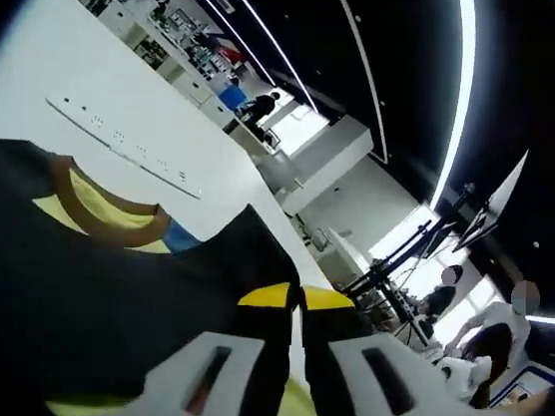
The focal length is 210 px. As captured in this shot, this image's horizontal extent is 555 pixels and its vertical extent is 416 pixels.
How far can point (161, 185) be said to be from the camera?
25.1 cm

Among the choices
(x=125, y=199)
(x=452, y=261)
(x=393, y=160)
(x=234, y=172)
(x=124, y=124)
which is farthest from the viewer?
(x=393, y=160)

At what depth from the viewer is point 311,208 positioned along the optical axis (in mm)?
5052

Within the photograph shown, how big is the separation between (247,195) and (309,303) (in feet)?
1.534

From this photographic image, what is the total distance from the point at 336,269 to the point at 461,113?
209.1cm

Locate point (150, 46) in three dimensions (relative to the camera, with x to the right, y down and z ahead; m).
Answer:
(-2.558, -3.017, 2.561)

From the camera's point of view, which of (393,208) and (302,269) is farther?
(393,208)

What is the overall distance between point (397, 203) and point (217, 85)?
13.969 feet

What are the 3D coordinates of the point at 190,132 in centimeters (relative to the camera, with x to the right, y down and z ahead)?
(-23.1, -19.3, 49.0)

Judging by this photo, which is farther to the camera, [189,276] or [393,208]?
[393,208]

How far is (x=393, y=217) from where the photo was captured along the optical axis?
13.598ft

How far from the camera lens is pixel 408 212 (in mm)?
4025

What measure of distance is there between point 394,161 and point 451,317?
377.1 cm

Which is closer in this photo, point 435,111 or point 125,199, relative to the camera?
point 125,199

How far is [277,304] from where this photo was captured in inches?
3.65

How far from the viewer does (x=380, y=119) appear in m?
3.249

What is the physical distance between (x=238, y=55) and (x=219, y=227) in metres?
6.725

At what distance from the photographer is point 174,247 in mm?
193

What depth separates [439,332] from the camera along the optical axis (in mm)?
2739

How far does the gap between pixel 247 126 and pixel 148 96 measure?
2.189m

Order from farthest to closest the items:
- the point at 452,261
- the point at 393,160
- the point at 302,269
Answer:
1. the point at 393,160
2. the point at 452,261
3. the point at 302,269

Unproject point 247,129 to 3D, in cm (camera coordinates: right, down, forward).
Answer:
(-37.5, -93.6, 237.7)

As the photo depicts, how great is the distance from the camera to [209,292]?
0.176 meters
